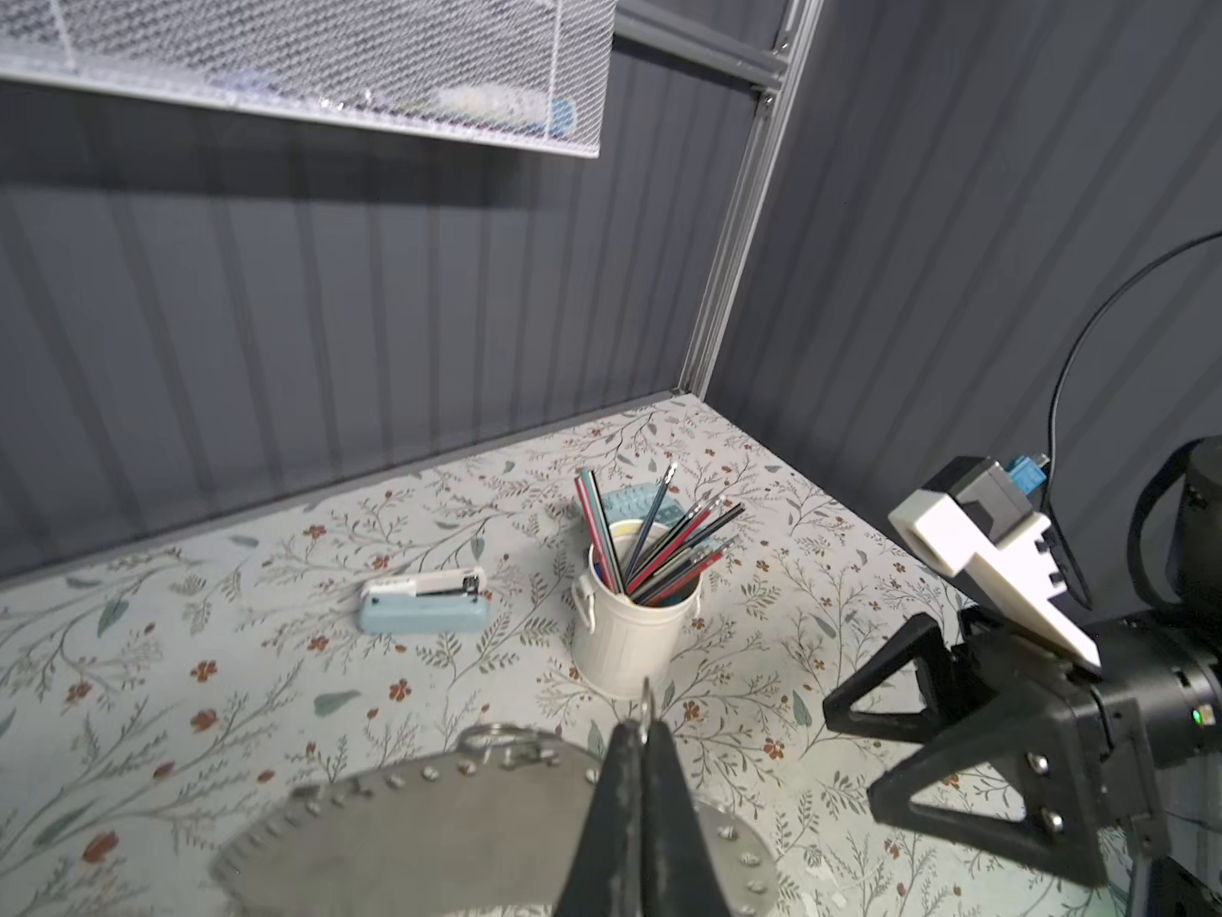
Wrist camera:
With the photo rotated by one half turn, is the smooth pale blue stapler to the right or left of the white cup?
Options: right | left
right

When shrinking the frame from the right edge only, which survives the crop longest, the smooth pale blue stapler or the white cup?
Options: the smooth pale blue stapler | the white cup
the smooth pale blue stapler

